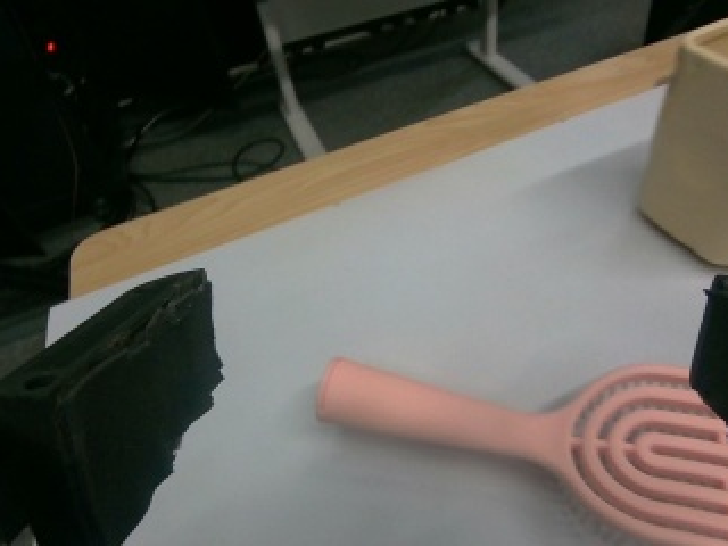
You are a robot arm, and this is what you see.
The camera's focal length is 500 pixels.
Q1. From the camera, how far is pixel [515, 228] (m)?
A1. Roughly 0.316 metres from the viewpoint.

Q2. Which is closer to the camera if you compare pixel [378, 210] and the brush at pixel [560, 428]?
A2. Closer: the brush at pixel [560, 428]

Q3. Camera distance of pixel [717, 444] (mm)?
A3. It's 174 millimetres away.

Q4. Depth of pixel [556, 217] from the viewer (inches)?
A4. Depth: 12.5 inches.

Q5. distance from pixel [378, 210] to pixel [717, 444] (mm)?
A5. approx 242 millimetres

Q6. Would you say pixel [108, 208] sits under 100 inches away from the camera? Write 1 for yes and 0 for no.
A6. 1

